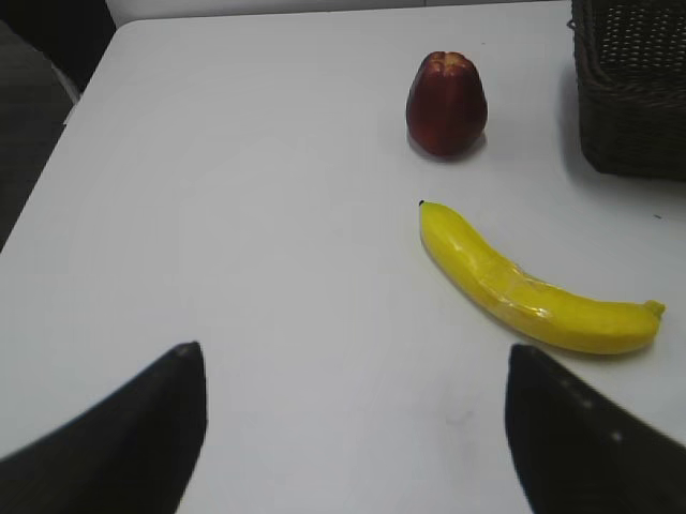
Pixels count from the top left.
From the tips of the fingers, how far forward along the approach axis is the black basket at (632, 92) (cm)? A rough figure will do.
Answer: 31 centimetres
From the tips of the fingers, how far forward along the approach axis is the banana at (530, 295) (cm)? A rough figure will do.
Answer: 23 centimetres
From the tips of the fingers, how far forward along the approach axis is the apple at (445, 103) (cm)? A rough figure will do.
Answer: 37 centimetres
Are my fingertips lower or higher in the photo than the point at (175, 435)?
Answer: higher
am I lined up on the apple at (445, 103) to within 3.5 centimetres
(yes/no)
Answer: no
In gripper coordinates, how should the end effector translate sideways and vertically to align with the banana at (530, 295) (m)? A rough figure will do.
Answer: right 0.12 metres, down 0.09 metres
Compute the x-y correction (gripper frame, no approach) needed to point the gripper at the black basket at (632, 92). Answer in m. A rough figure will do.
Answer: right 0.21 metres, up 0.03 metres
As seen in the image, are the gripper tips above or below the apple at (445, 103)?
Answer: below
